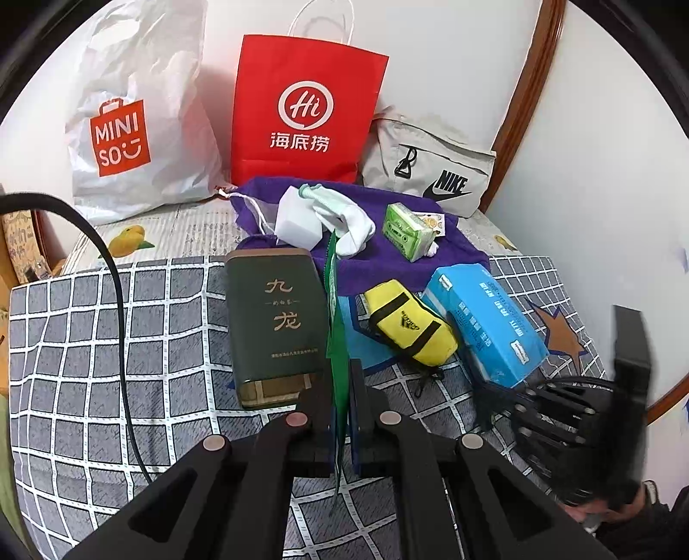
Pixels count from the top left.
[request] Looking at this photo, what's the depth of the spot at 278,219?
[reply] approximately 30 cm
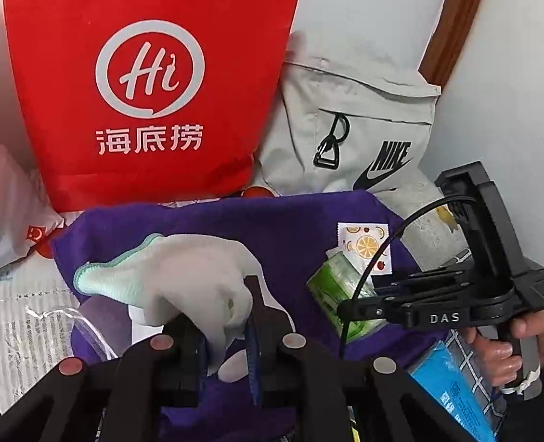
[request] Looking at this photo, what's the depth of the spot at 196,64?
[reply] approximately 20 cm
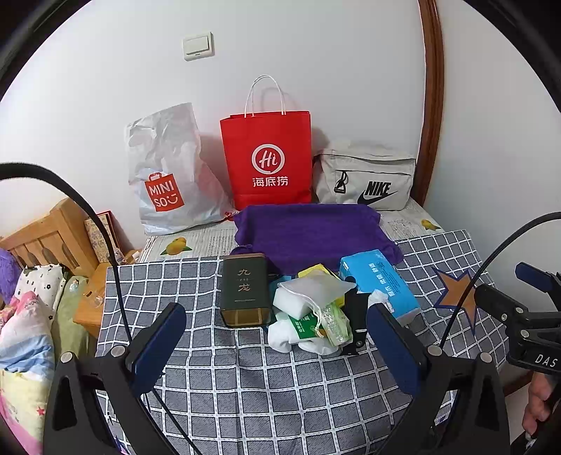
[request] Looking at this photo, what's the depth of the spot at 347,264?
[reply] approximately 38 cm
